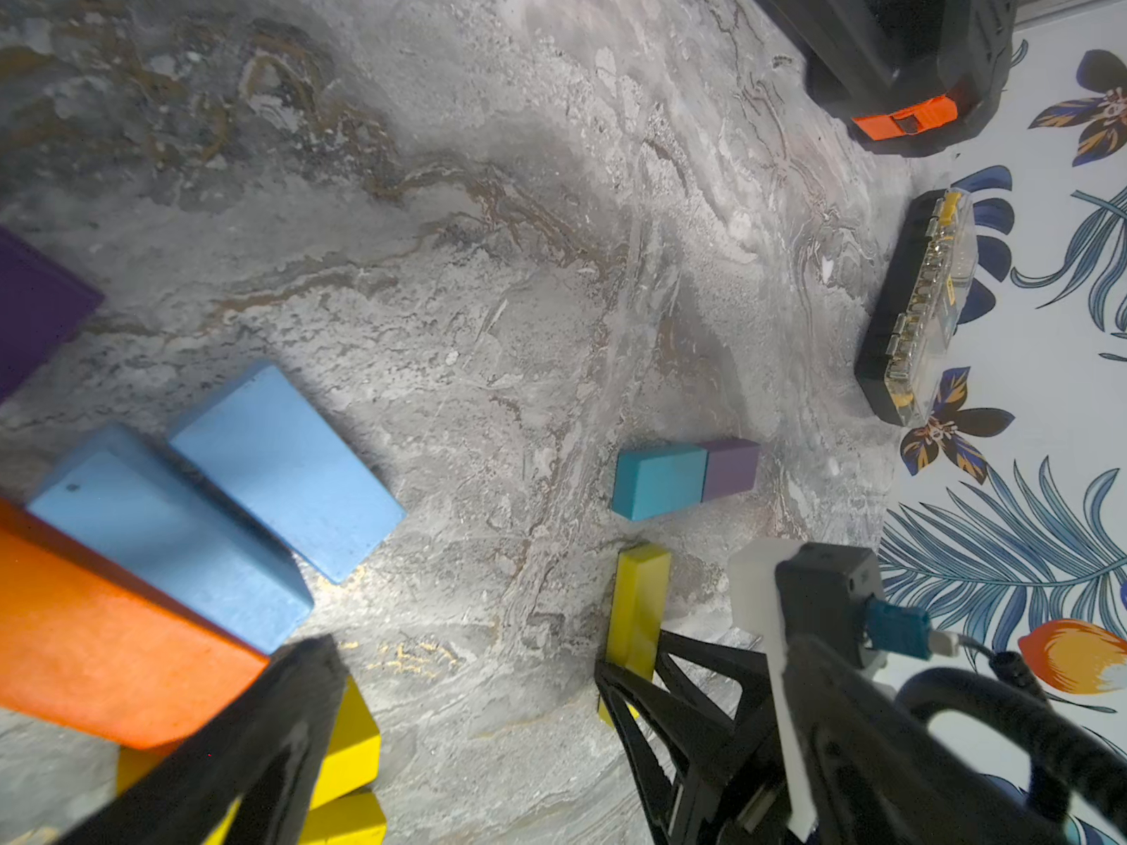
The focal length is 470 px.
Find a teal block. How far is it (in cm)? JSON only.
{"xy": [658, 477], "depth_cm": 23.8}
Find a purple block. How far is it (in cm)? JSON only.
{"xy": [734, 455], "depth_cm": 28.2}
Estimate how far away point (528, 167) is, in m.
0.18
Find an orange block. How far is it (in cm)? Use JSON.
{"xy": [34, 629], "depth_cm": 10.1}
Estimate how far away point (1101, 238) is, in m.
0.50
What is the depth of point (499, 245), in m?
0.18
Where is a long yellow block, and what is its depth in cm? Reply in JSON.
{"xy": [644, 565], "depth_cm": 24.6}
